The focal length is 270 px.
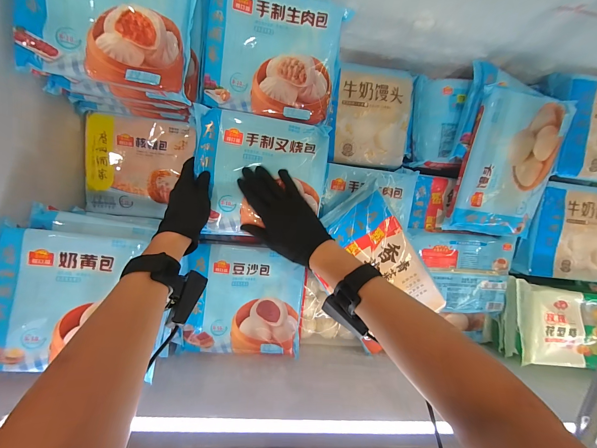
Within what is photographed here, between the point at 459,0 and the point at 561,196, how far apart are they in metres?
0.459

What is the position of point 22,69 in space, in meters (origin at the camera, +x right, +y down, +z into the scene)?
(-0.368, -0.207, 0.355)

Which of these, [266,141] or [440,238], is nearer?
[266,141]

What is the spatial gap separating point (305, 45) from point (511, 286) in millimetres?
632

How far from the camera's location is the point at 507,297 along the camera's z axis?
0.582 meters

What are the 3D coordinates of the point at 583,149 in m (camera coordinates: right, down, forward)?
(0.586, -0.153, 0.547)

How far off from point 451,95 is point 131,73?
0.600m

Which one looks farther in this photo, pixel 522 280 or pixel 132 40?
pixel 522 280

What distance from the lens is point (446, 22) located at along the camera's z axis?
44.9cm

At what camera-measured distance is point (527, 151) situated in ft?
1.716

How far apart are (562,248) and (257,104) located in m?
0.711

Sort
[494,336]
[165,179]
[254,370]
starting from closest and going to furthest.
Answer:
1. [254,370]
2. [165,179]
3. [494,336]

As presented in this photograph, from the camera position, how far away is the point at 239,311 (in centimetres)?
49.2

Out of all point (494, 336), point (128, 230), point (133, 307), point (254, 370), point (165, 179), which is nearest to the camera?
point (133, 307)

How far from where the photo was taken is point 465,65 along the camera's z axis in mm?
579

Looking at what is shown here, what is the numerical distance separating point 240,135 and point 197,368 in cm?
39.9

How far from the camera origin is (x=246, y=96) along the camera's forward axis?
0.438 metres

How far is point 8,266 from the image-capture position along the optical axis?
0.361 metres

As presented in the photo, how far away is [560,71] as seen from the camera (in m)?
0.560

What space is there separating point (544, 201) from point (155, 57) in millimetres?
776

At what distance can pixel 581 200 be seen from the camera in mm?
584

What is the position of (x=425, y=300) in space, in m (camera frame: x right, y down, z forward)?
(0.244, 0.147, 0.511)

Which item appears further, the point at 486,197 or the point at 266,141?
the point at 486,197
